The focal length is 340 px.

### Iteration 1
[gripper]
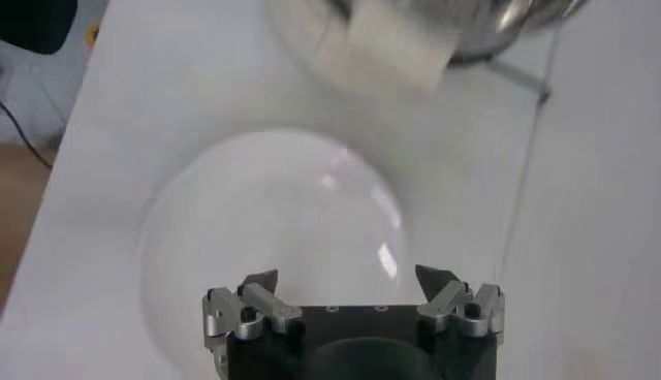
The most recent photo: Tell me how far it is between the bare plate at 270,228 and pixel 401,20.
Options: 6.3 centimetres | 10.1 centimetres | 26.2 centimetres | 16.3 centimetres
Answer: 26.2 centimetres

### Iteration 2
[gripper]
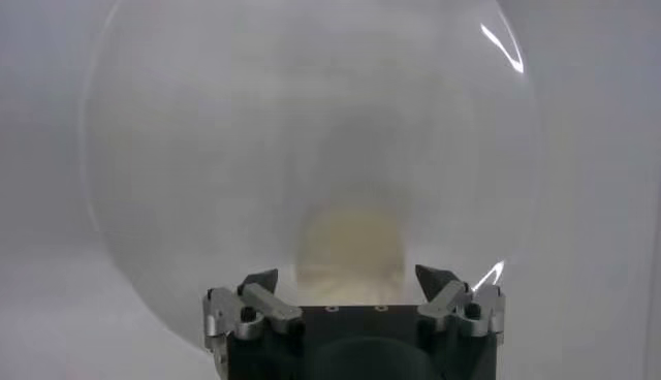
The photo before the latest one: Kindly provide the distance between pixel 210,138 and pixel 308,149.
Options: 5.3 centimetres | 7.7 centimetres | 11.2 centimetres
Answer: 11.2 centimetres

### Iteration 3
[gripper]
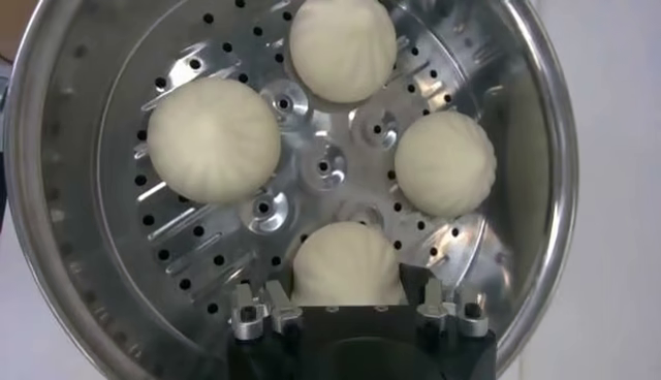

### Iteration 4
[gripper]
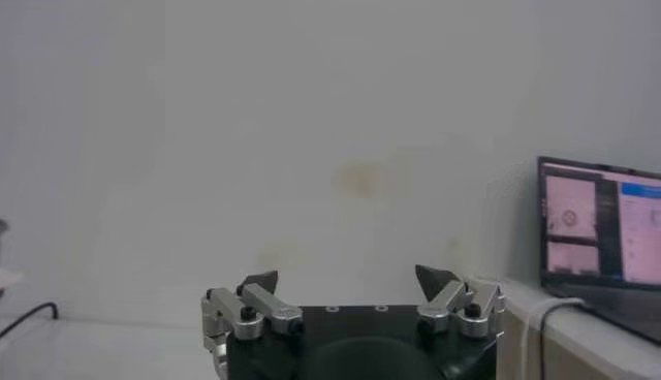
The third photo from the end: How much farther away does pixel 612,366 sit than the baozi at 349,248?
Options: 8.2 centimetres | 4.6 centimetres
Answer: 8.2 centimetres
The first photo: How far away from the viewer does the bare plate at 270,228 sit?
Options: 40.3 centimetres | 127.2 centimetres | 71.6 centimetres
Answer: 40.3 centimetres
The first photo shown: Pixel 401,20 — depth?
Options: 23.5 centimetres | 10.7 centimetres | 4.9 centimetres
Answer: 23.5 centimetres
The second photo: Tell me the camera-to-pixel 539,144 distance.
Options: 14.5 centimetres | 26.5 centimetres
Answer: 26.5 centimetres
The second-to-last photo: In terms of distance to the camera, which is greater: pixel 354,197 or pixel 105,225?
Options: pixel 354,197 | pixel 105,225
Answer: pixel 354,197
